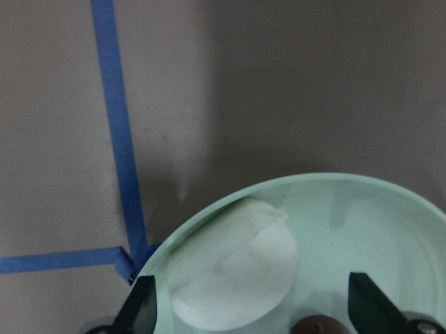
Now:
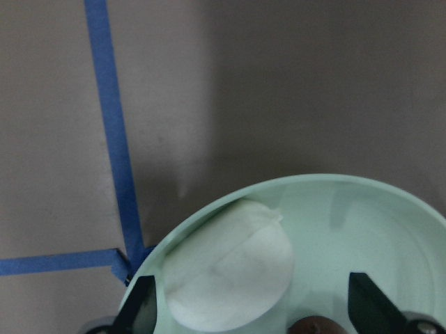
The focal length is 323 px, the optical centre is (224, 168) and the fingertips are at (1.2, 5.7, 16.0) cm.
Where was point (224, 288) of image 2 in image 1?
[229, 287]
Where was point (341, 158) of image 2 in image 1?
[345, 157]
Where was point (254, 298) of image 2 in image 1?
[259, 296]
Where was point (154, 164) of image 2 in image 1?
[158, 162]
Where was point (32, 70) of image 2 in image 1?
[37, 68]
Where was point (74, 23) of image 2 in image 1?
[80, 21]
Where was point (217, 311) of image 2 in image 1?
[222, 310]
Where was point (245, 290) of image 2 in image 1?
[251, 288]
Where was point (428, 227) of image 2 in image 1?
[431, 226]
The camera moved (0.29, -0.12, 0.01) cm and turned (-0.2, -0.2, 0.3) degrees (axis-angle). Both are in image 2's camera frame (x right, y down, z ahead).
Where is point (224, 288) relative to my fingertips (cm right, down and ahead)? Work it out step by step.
Match in image 1: (229, 287)
Lens distortion: small
Without the rotation = (229, 287) rotated by (0.2, 0.2, -0.3) degrees = (231, 286)
Parallax in x = 231 − 224 = 7 px, too small to triangulate
Depth by eye ≈ 13.9 cm
Right of the camera = (x − centre x) × depth / focal length = (224 − 224) × 13.9 / 323 = 0.0 cm
Down from the camera = (y − centre y) × depth / focal length = (288 − 168) × 13.9 / 323 = 5.2 cm
From the fingertips = (right, down, depth) − fingertips = (0.0, 5.2, 13.9) − (1.2, 5.7, 16.0) = (-1.2, -0.5, -2.1) cm
Is that point where the fingertips would close? yes
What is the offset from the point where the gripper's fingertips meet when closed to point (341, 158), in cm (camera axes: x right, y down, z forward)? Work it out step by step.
Match in image 1: (345, 157)
Lens distortion: small
Without the rotation = (345, 157) rotated by (0.2, 0.2, -0.3) degrees = (346, 155)
Parallax in x = 346 − 341 = 5 px, too small to triangulate
Depth by eye ≈ 17.4 cm
Right of the camera = (x − centre x) × depth / focal length = (341 − 224) × 17.4 / 323 = 6.3 cm
Down from the camera = (y − centre y) × depth / focal length = (158 − 168) × 17.4 / 323 = -0.5 cm
From the fingertips = (right, down, depth) − fingertips = (6.3, -0.5, 17.4) − (1.2, 5.7, 16.0) = (5.1, -6.2, 1.4) cm
Is that point where the fingertips would close? no
